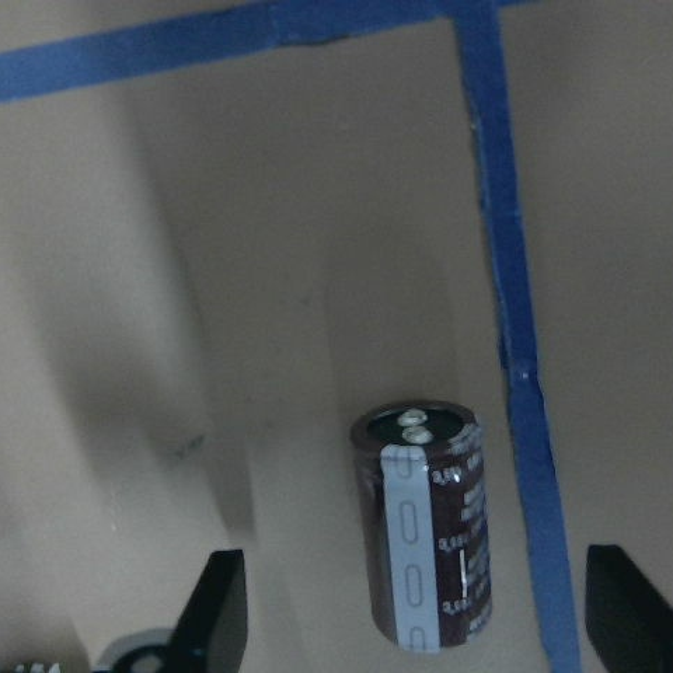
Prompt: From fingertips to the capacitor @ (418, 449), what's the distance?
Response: ~41 millimetres.

